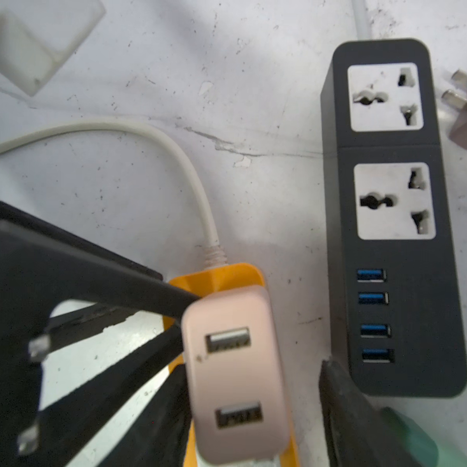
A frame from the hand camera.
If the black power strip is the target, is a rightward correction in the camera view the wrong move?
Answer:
No
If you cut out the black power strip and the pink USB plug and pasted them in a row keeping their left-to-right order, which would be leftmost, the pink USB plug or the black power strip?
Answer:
The pink USB plug
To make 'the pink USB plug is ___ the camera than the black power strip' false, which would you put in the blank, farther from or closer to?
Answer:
Farther from
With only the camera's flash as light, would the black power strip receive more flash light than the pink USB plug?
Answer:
No
